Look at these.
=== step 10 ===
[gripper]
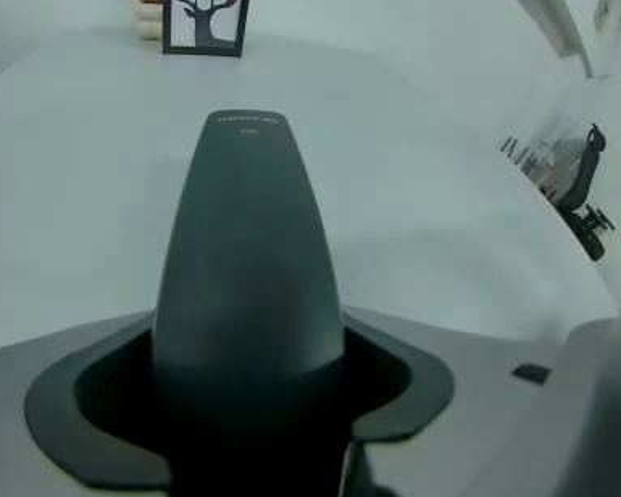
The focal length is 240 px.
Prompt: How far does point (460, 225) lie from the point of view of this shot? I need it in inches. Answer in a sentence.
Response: The estimated depth of point (460, 225) from the camera is 8.9 inches.

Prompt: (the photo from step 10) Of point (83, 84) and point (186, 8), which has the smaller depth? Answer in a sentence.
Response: Depth-wise, of point (83, 84) and point (186, 8), the nearer is point (83, 84).

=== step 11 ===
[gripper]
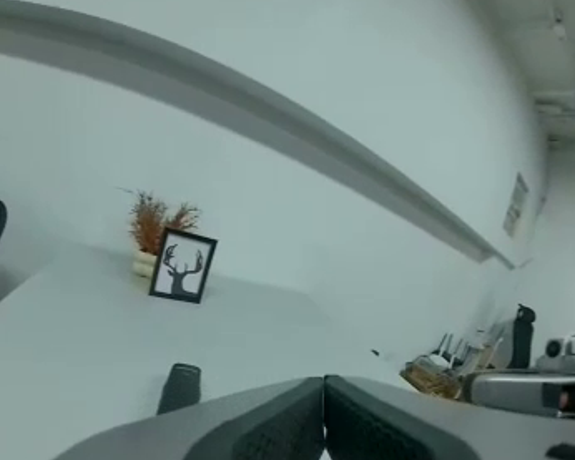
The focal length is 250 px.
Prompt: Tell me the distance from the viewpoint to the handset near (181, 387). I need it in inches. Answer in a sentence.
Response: The z-distance from the camera to the handset near (181, 387) is 11.6 inches.

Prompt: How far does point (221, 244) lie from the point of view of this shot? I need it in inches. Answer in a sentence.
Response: Along the camera's viewing axis, point (221, 244) is 38.0 inches out.

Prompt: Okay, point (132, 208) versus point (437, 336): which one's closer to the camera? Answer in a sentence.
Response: Out of point (132, 208) and point (437, 336), closest to the camera is point (132, 208).

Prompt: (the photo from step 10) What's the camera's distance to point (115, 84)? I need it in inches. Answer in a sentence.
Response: Point (115, 84) is at a depth of 7.3 inches.

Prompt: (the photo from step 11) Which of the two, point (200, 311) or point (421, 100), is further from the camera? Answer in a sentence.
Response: Of the two, point (200, 311) and point (421, 100), the farther is point (421, 100).

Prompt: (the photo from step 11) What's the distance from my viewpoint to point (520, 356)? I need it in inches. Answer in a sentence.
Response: The estimated depth of point (520, 356) from the camera is 58.3 inches.

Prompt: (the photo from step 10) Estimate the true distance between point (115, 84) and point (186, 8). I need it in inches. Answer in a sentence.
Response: Point (186, 8) lies at a distance from point (115, 84) of about 8.0 inches.

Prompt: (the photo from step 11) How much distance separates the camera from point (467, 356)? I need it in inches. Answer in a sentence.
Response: The distance from the camera to point (467, 356) comes out to 63.2 inches.

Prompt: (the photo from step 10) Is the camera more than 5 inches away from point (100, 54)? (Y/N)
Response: Y.

